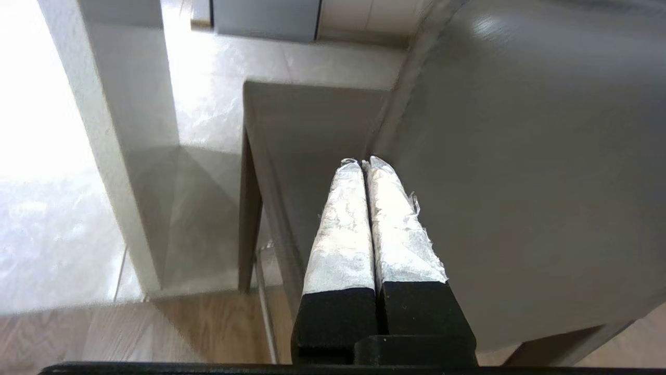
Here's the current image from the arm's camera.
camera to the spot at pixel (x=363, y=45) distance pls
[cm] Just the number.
189.1
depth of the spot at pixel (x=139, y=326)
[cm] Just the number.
72.5
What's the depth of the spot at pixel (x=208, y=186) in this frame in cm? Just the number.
101.7
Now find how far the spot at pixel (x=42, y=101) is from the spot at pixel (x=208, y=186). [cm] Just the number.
65.0
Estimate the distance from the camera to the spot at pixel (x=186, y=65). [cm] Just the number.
140.7
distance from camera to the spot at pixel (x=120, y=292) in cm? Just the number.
76.2
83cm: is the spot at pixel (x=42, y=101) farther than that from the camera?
yes
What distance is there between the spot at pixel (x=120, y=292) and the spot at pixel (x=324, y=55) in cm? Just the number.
140.0
